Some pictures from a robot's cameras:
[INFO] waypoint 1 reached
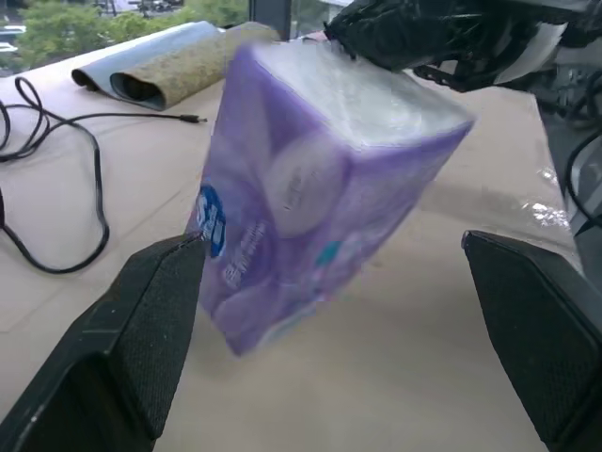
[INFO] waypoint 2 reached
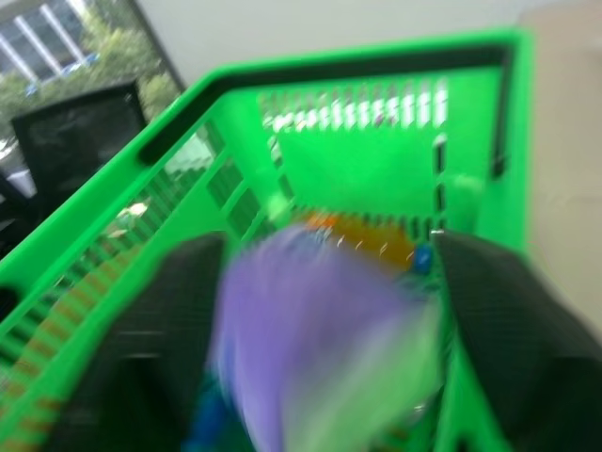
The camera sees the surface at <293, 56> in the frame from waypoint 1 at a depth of 13 cm.
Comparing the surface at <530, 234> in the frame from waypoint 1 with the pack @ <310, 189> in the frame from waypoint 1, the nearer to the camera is the pack @ <310, 189> in the frame from waypoint 1.
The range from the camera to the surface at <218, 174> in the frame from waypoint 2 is 33 cm.
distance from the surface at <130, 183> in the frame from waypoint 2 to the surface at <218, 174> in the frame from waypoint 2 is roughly 8 cm
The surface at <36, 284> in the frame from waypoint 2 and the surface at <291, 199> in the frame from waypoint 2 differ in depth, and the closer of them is the surface at <36, 284> in the frame from waypoint 2.
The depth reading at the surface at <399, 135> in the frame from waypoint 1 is 12 cm.
